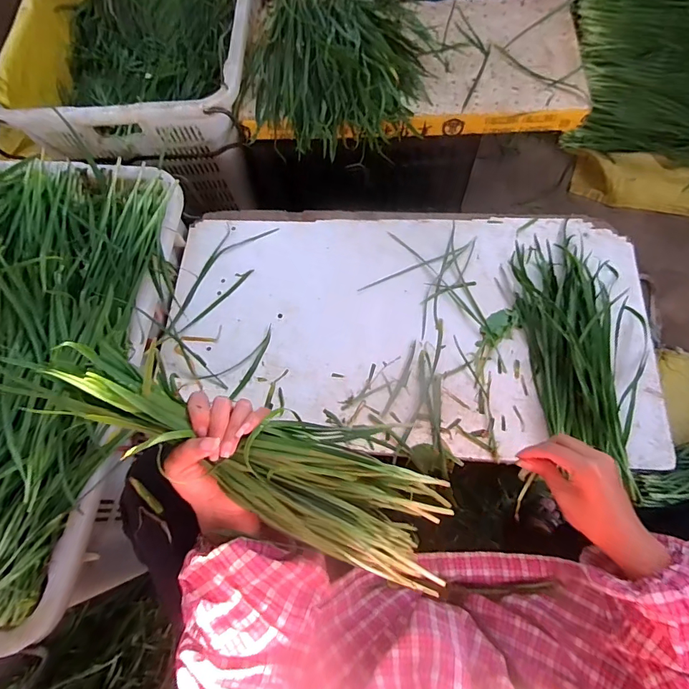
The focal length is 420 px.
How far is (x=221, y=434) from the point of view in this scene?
32.4 centimetres

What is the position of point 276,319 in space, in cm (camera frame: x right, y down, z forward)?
(-10.5, -3.8, 64.8)

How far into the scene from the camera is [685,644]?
0.296 m

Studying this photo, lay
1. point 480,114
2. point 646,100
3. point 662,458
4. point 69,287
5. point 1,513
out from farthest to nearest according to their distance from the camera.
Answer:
point 646,100 > point 480,114 > point 69,287 > point 662,458 > point 1,513

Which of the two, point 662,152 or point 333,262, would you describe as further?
point 662,152

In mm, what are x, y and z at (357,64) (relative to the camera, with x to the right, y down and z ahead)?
(22, -487, 736)

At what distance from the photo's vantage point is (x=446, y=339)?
24.33 inches

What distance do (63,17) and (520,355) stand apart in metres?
1.155

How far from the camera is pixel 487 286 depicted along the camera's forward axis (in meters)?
0.645

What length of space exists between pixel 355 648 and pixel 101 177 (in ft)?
2.421

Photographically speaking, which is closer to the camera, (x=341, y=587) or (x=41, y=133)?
(x=341, y=587)

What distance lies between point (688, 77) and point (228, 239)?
1.093 metres

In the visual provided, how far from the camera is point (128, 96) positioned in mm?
876

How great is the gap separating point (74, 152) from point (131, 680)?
913mm

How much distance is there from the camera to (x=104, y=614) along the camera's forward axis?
733 mm

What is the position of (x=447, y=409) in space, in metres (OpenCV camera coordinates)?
(0.141, 0.089, 0.579)

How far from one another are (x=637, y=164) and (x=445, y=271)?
0.721 metres

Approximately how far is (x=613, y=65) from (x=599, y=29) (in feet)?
0.401

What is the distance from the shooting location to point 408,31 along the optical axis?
2.722 feet

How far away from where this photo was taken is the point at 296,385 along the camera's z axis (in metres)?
0.610

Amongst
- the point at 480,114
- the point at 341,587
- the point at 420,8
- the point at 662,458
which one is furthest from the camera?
the point at 420,8

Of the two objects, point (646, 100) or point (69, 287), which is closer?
point (69, 287)

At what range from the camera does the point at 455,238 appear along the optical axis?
0.673 metres
